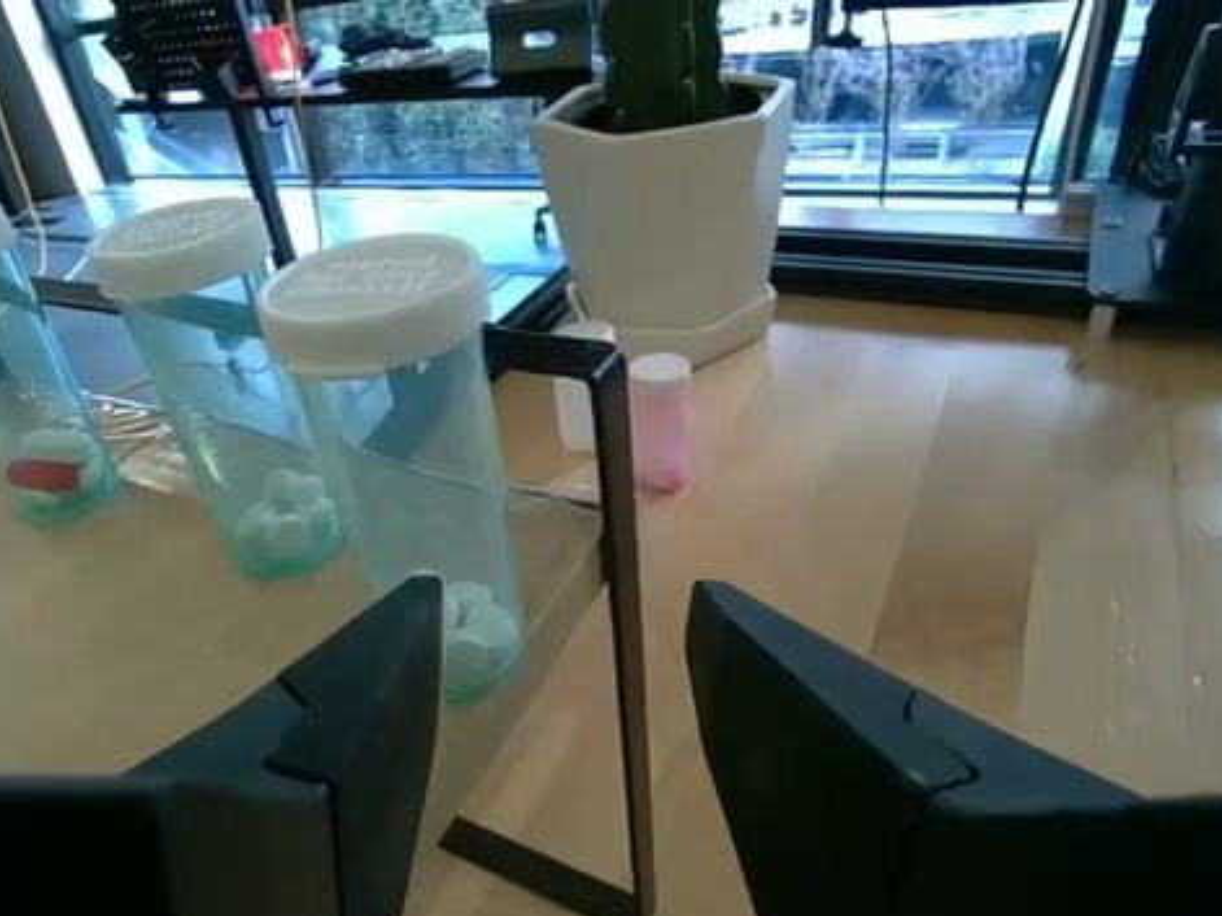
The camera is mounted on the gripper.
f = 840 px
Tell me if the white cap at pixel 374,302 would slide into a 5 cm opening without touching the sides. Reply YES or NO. YES
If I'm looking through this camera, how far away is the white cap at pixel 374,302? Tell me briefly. Depth: 9.6 cm.
